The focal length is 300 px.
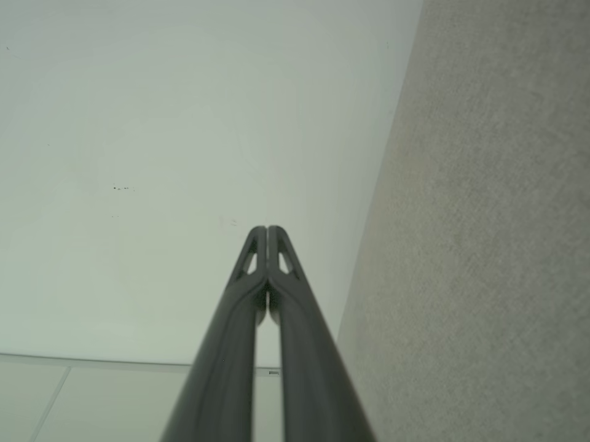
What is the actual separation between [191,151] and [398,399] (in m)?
0.450

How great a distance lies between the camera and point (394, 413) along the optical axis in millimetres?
304

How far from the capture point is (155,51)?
42.9 centimetres

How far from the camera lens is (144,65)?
435mm

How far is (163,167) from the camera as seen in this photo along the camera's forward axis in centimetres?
50.6

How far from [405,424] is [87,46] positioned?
63.2 cm

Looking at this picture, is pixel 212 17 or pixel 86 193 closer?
pixel 212 17

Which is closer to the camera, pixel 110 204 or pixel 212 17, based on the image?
pixel 212 17

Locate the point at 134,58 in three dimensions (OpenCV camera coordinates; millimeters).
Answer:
(-244, -251, 430)

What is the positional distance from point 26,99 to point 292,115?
43.9 centimetres

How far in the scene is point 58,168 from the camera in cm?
49.1

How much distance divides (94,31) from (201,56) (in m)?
0.165

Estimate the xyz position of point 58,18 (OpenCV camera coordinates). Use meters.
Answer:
(-0.352, -0.306, 0.399)

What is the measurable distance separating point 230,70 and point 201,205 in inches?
9.37

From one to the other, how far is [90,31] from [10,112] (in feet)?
0.663

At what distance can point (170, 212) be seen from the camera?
54.7 cm

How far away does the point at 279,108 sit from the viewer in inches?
18.82

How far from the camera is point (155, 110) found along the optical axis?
462 mm

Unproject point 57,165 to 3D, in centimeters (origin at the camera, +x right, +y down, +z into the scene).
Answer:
(-42.2, -9.9, 48.8)

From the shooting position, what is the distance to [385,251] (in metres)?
0.342
